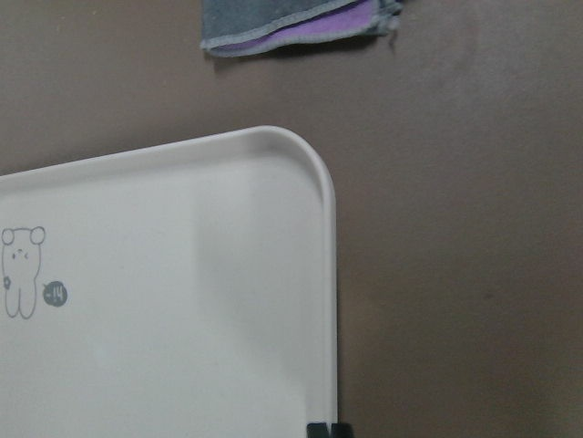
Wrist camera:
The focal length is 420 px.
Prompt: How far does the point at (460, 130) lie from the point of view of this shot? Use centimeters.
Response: 22.6cm, roughly.

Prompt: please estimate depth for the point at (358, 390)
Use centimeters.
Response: 23.2cm.

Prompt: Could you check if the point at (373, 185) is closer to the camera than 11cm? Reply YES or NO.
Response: NO.

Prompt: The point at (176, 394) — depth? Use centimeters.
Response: It's 22.0cm away.

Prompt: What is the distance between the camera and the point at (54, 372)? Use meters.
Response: 0.254m, roughly.

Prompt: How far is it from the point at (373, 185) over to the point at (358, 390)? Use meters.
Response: Around 0.114m.

